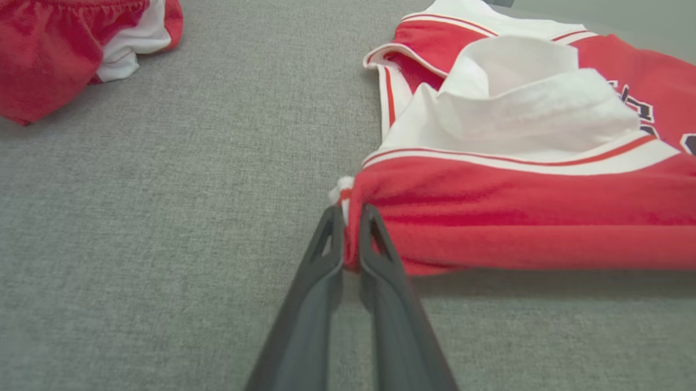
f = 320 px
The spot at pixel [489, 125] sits 0.154 meters from the camera.
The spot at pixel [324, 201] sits 0.146 meters from the camera.
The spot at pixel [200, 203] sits 0.137 meters from the camera.
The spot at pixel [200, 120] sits 0.165 meters from the camera.
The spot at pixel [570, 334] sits 0.129 meters from the camera.
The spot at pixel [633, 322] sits 0.136 meters from the camera.
